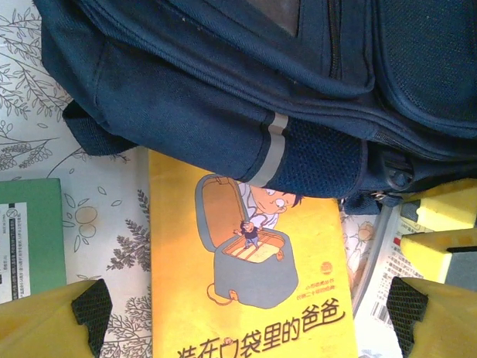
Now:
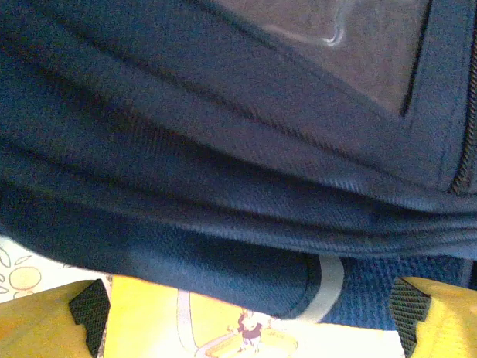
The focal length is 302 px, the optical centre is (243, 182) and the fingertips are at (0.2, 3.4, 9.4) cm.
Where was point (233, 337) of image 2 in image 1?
[239, 238]
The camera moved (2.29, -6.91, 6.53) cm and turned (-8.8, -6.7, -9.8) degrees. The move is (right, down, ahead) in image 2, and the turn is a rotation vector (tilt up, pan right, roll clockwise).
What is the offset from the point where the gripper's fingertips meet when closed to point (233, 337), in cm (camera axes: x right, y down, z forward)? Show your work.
Match in image 1: (239, 238)
Lens distortion: small
With the camera's turn undone = (239, 238) rotated by (8.8, 6.7, 9.8) degrees = (269, 193)
Parallax in y = 193 - 337 = -144 px
Pixels from centre = 193 - 182 = 11 px
Depth = (focal length * move down - pixels from centre * move ahead) / parallax = (302 * (-6.91) - 11 * 6.53) / (-144) = (-2086.82 - 71.83) / (-144) = -2158.65 / (-144) = 15.0 cm
Right of the camera = (x - centre x) * depth / focal length = (233 - 243) * 15.0 / 302 = -0.5 cm
Down from the camera = (y - centre y) * depth / focal length = (337 - 182) * 15.0 / 302 = 7.7 cm
Offset = (right, down, depth) - fingertips = (-0.5, 7.7, 15.0) - (0.2, 3.4, 9.4) = (-0.7, 4.3, 5.6) cm
Would closing now pinch that exact spot? no
